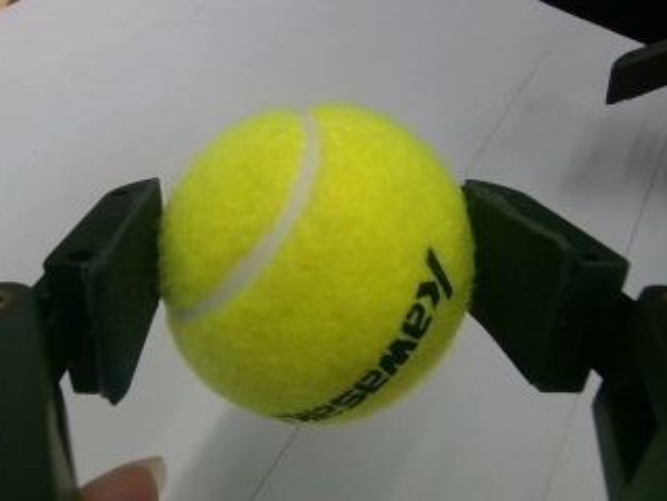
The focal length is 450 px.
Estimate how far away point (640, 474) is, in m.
0.06
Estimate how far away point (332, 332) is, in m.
0.08
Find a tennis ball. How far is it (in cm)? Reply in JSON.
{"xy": [315, 247], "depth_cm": 7.7}
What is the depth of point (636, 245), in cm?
24.5
